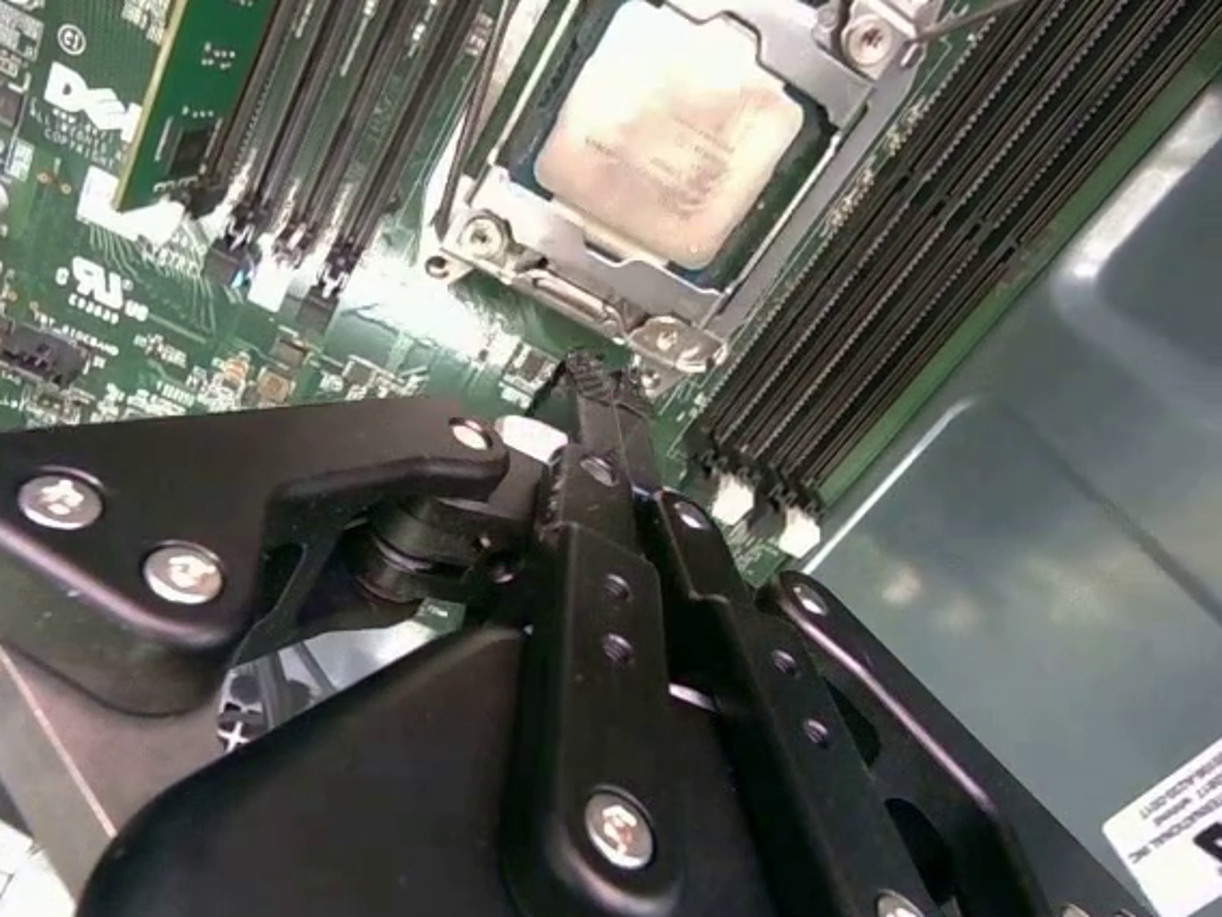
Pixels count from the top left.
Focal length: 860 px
What's the grasp width for the chip at (674, 128)? Answer: ~4.3cm.
please estimate depth for the chip at (674, 128) Answer: ~16.6cm.
